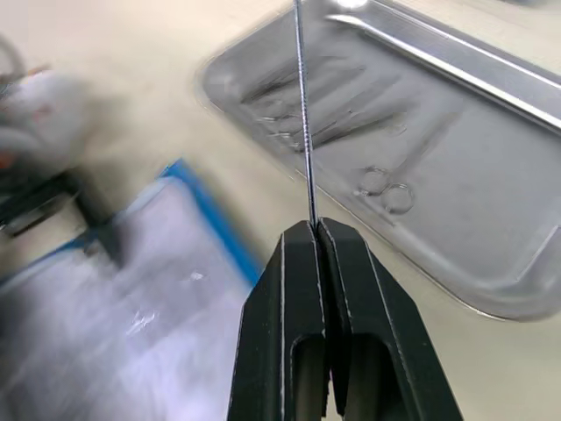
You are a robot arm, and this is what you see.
camera distance difference the spot at 239,69 vs the spot at 55,398 - 12.7 cm
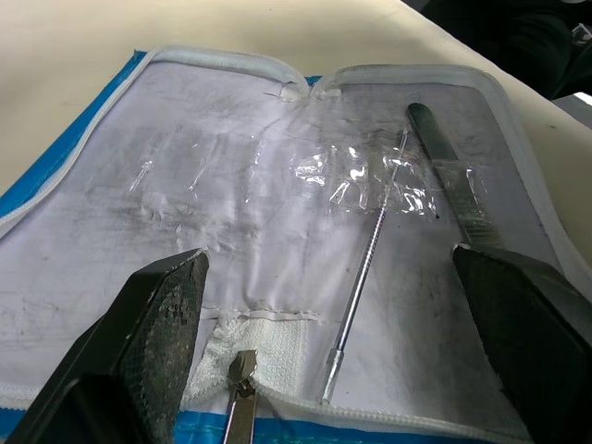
camera distance difference the spot at 115,200 vs the spot at 200,340 - 2.8 cm
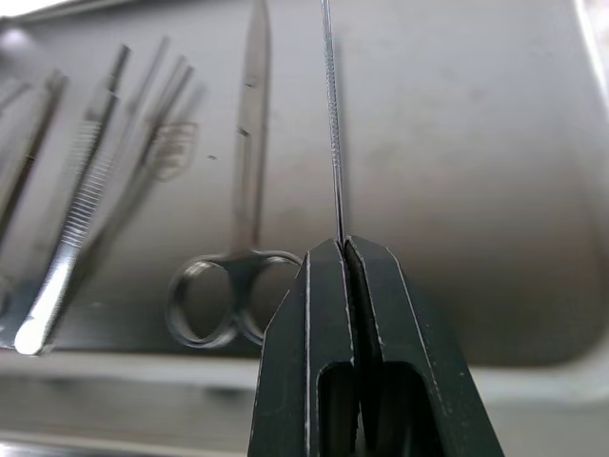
camera distance difference the spot at 152,80 vs the thin silver metal instrument at 333,115 - 3.1 cm
